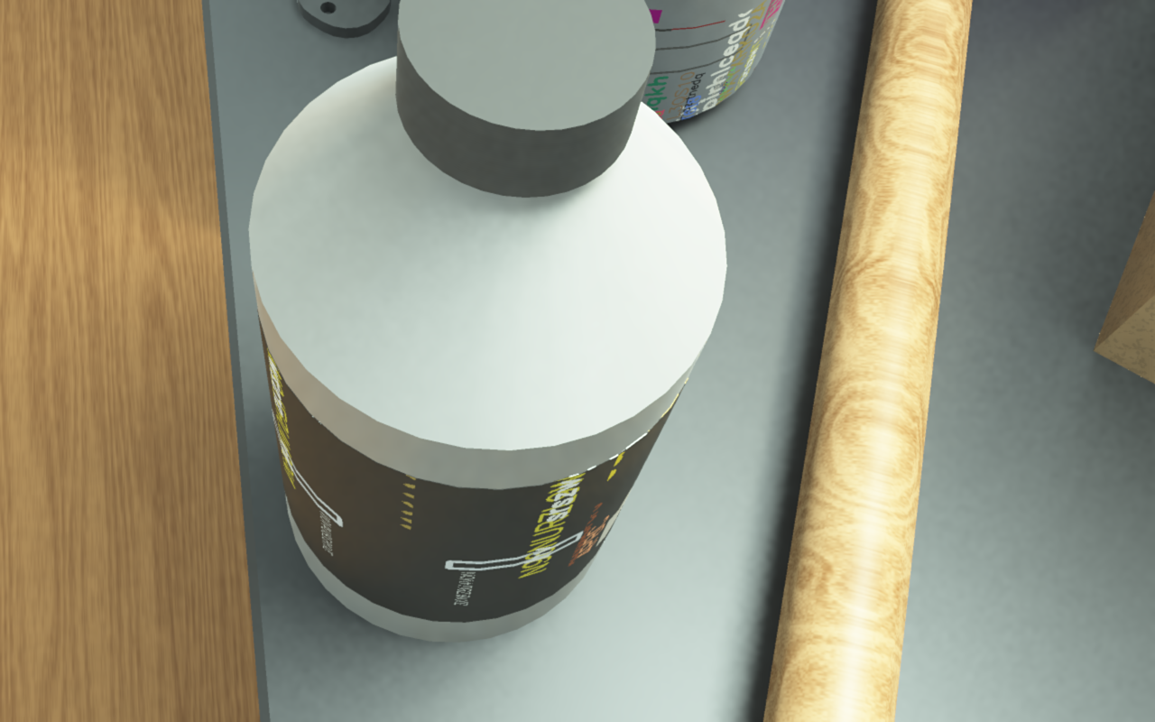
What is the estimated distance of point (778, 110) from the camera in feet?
1.09

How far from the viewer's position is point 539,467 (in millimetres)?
175

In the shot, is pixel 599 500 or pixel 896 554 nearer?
pixel 599 500

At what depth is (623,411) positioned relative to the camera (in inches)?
6.76

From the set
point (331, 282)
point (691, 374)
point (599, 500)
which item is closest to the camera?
point (331, 282)

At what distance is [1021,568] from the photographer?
28.1 cm

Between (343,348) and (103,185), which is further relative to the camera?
(103,185)

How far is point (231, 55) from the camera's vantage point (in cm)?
31.3

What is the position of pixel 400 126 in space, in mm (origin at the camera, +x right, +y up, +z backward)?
(-22, 29, -157)

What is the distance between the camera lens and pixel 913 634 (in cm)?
27.0

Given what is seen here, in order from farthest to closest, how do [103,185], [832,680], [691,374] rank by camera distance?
[103,185] → [691,374] → [832,680]

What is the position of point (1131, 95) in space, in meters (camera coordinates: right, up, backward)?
(0.156, 0.075, -0.354)

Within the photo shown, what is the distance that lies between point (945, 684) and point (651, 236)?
147 millimetres

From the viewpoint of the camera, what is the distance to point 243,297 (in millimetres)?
283

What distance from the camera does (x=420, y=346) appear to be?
0.530 feet

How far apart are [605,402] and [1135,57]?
0.26 metres

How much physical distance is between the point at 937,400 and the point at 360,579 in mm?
145

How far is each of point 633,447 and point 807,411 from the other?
11.2 centimetres

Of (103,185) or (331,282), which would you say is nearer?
(331,282)

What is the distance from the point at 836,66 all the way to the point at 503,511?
0.20 m

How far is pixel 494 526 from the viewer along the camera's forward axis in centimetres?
19.4

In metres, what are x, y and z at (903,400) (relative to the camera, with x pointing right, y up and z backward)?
(0.069, -0.008, -0.267)

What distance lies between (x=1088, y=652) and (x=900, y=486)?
6.1 cm
